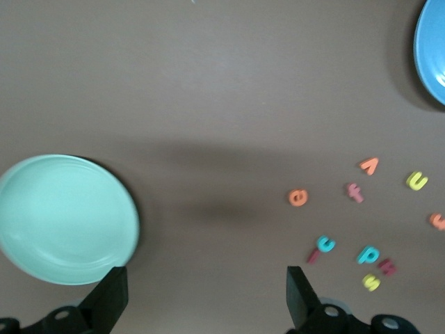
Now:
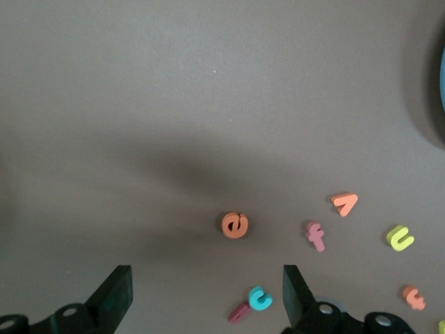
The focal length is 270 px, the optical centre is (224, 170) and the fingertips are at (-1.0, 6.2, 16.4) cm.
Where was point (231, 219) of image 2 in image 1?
[294, 193]
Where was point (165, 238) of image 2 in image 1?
[253, 215]
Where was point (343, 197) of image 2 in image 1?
[367, 162]
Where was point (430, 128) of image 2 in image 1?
[419, 98]
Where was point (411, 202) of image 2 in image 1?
[419, 153]
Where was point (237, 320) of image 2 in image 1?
[313, 261]
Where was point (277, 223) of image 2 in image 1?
[326, 189]
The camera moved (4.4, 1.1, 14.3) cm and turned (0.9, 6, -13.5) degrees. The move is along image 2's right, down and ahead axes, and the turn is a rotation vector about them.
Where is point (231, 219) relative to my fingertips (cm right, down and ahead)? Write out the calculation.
In image 1: (294, 193)
Lens distortion: small
Corrected for the turn = (294, 193) rotated by (-0.9, -6, 13.5) degrees = (257, 209)
Shift in x = 257 - 231 = 26 px
Pixels from centre = 257 - 224 = 33 px
Depth = (focal length · move right - pixels from centre · move ahead) / shift = (270 · 4.4 - 33 · 14.3) / 26 = (1188 - 471.9) / 26 = 716.1 / 26 = 27.5 cm
Right of the camera = (x - centre x) · depth / focal length = (231 - 224) · 27.5 / 270 = 0.7 cm
Down from the camera = (y - centre y) · depth / focal length = (219 - 170) · 27.5 / 270 = 5.0 cm
Offset = (right, down, depth) - fingertips = (0.7, 5.0, 27.5) - (-1.0, 6.2, 16.4) = (1.7, -1.2, 11.1) cm
Between the fingers? no
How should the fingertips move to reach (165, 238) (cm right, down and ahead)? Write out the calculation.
In image 1: (253, 215)
Lens distortion: small
Corrected for the turn = (253, 215) rotated by (-0.9, -6, 13.5) degrees = (213, 221)
Shift in x = 213 - 165 = 48 px
Pixels from centre = 213 - 224 = -11 px
Depth = (focal length · move right - pixels from centre · move ahead) / shift = (270 · 4.4 - (-11) · 14.3) / 48 = (1188 - (-157.3)) / 48 = 1345.3 / 48 = 28.0 cm
Right of the camera = (x - centre x) · depth / focal length = (165 - 224) · 28.0 / 270 = -6.1 cm
Down from the camera = (y - centre y) · depth / focal length = (238 - 170) · 28.0 / 270 = 7.1 cm
Offset = (right, down, depth) - fingertips = (-6.1, 7.1, 28.0) - (-1.0, 6.2, 16.4) = (-5.1, 0.9, 11.6) cm
Between the fingers? no
